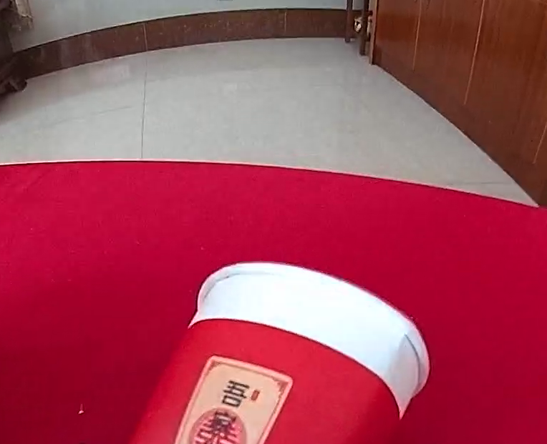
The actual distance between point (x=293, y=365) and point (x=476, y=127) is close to 1.46 metres.
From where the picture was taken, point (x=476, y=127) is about 1.33 metres away.
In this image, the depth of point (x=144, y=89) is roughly 1.76 metres.
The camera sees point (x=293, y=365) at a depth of 0.09 metres.
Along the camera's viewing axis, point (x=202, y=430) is 0.08 metres out.
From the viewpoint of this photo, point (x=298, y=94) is 1.64 metres away.
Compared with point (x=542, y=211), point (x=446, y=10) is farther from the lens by 1.10 metres.
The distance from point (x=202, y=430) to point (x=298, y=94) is 1.65 metres.
